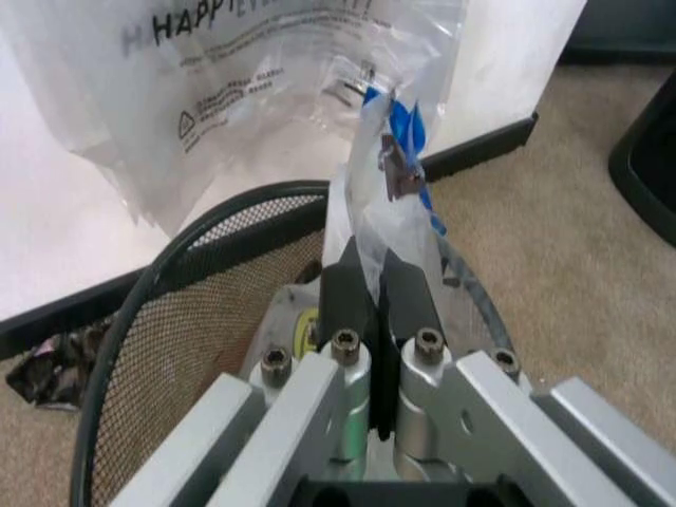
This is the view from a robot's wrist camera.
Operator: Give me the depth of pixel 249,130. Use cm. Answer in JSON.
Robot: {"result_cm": 32.6}
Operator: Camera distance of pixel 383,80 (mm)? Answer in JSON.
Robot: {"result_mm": 317}
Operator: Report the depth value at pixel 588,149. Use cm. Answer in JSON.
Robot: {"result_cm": 70.0}
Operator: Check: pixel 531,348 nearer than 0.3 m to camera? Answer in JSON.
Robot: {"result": false}
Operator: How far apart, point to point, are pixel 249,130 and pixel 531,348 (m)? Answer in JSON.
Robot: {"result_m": 0.444}
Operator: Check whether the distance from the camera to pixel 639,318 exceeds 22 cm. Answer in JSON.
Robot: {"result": true}
